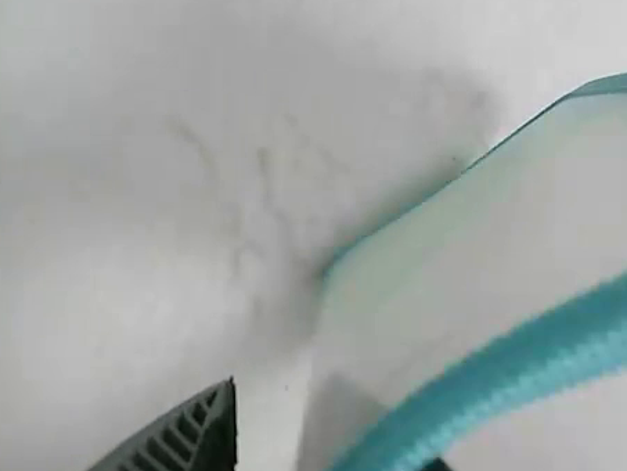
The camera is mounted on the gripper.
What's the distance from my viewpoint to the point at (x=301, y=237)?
28.6cm
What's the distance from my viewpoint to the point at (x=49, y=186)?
28.6cm
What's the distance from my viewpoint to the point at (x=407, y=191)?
29.0cm
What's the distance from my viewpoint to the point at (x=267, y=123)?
29.3cm
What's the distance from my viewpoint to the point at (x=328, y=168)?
29.0cm
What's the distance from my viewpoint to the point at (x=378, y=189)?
29.0cm
